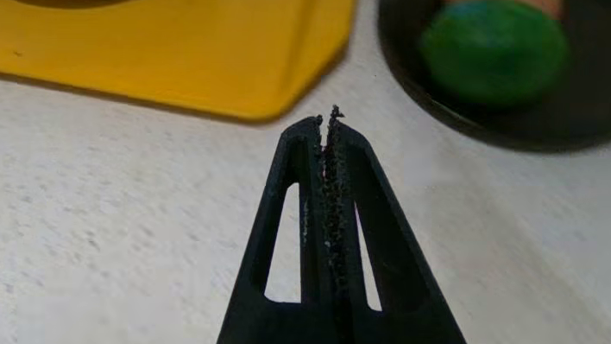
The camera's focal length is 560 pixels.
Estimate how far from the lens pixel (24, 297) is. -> 0.280 m.
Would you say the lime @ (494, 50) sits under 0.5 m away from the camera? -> Yes
